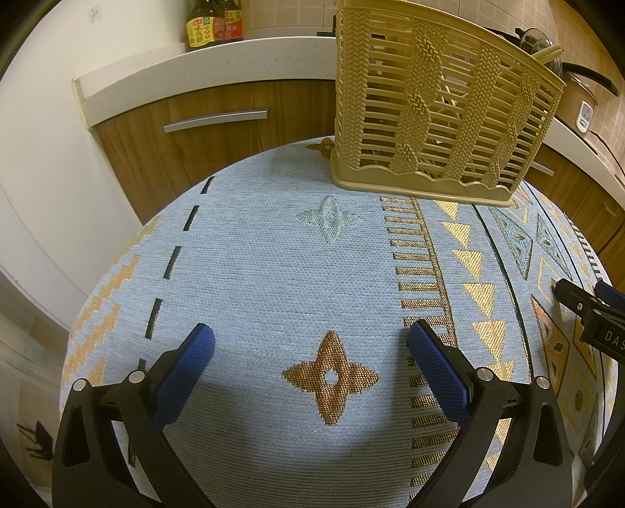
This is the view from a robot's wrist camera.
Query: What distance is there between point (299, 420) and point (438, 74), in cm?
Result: 20.1
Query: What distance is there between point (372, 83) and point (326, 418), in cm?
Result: 18.2
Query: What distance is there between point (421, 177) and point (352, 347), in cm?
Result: 13.4
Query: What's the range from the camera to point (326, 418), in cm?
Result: 9.1
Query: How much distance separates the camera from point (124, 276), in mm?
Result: 135
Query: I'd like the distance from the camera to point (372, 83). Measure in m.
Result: 0.113
